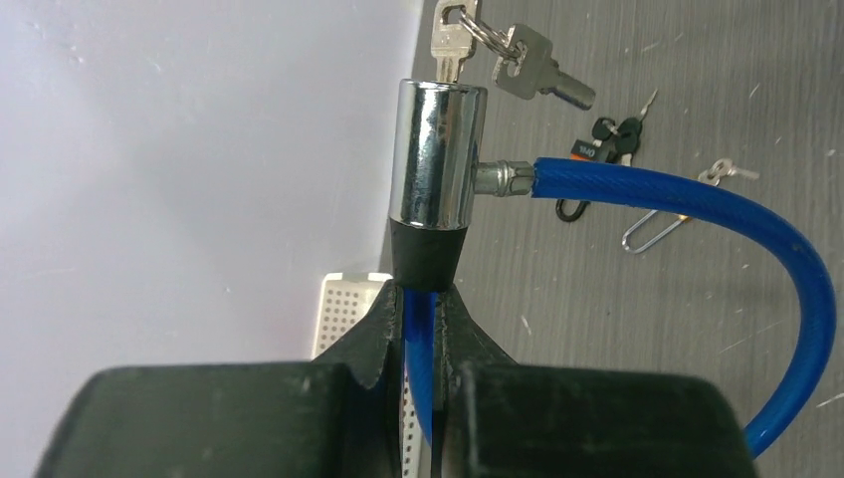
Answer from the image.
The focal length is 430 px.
Prompt: Can you tell how far the silver barrel is from the camera? A rough figure will do.
Response: 109 millimetres

Prompt: Can you tell how far the key located at (452, 40) is from the camera? A rough figure will do.
Response: 115 millimetres

Prompt: Planning a pinch grasp on the silver barrel: how wide is it? A rough figure will do.
Response: 23 millimetres

Prompt: Along whichever side is longest, how long is the silver barrel? A rough figure will do.
Response: 38 millimetres

